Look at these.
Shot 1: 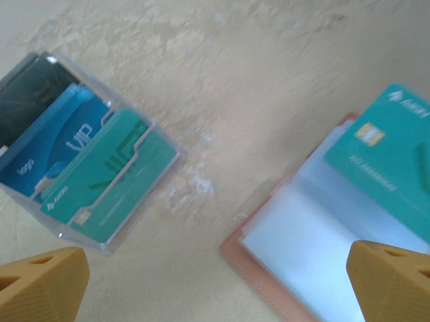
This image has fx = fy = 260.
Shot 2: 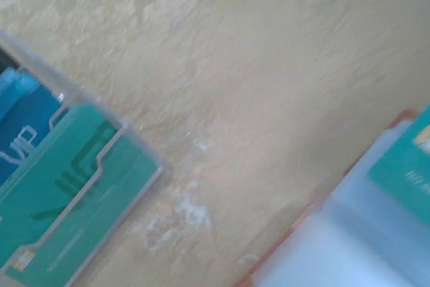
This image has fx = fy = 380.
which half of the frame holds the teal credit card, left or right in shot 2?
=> left
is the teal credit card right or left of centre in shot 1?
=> left
